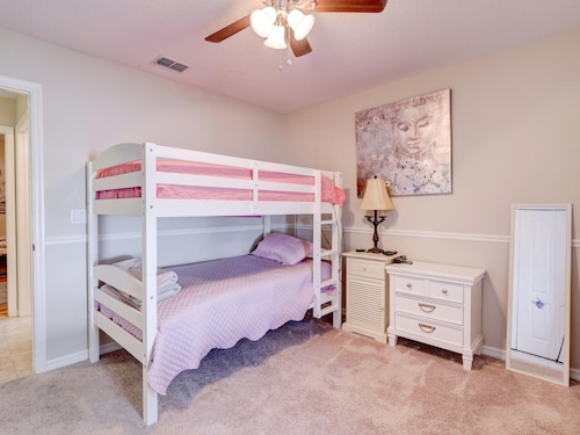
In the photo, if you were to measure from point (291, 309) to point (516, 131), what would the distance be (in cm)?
224

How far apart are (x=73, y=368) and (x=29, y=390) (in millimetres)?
312

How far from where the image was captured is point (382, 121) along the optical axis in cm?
315

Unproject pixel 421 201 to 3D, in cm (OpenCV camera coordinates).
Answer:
(120, -15, 299)

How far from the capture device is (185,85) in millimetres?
3054

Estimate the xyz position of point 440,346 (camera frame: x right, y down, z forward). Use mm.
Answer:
(1159, 1001, 2545)

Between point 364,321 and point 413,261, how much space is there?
72cm

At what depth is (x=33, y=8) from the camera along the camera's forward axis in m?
1.83

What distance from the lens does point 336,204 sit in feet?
10.3

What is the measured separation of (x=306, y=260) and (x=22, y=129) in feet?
10.5

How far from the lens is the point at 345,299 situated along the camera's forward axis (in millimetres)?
3463

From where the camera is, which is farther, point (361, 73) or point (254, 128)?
point (254, 128)

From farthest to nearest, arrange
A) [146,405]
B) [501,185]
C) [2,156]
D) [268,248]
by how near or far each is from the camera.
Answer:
[2,156], [268,248], [501,185], [146,405]

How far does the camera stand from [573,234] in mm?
2337

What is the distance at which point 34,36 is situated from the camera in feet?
7.02

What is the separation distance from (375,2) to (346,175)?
2110mm

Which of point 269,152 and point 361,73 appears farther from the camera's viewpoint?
point 269,152

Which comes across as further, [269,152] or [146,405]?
[269,152]

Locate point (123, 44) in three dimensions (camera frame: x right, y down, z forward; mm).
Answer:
(-1255, -1299, 2283)

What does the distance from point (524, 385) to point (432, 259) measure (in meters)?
1.08

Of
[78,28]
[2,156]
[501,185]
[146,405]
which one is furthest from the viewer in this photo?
[2,156]

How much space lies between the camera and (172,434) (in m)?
1.66

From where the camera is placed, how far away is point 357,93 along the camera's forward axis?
3354 mm
